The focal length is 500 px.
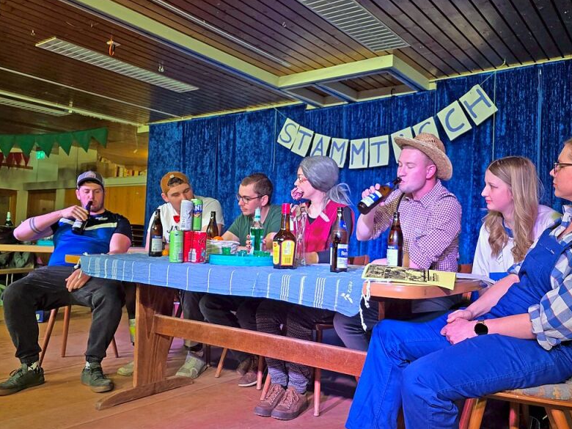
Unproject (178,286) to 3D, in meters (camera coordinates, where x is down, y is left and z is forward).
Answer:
(0.30, 0.44, 2.12)

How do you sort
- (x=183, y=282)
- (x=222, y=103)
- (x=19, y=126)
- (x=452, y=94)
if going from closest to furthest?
1. (x=183, y=282)
2. (x=452, y=94)
3. (x=222, y=103)
4. (x=19, y=126)

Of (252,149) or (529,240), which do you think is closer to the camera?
(529,240)

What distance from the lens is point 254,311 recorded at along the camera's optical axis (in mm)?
2881

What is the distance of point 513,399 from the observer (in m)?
1.46

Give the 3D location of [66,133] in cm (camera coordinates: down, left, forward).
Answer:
(-121, 326, 765)

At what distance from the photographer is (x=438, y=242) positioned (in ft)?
6.42

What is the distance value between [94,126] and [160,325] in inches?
240

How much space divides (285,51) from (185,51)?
2.95 feet

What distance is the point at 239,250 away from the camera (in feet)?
8.24

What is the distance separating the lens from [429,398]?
144 cm

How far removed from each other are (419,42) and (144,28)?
2.22m

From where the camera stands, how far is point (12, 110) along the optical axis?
7163mm

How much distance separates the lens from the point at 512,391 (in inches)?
57.8

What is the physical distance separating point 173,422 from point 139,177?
9.29m

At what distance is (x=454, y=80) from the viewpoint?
4.83 m

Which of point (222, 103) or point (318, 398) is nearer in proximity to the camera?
point (318, 398)

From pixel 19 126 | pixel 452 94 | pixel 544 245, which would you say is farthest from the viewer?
pixel 19 126

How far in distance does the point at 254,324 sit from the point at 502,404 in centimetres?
142

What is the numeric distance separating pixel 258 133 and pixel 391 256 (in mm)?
4749

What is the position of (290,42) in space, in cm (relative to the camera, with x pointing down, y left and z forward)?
(-150, -4, 436)

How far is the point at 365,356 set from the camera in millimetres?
1840

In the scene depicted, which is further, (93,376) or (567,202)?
(567,202)
